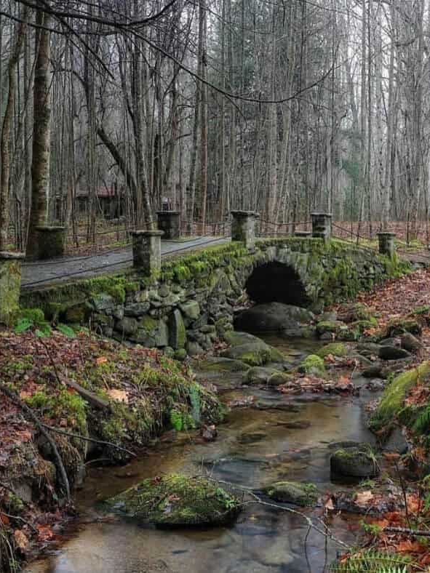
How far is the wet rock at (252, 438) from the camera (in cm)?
739.8
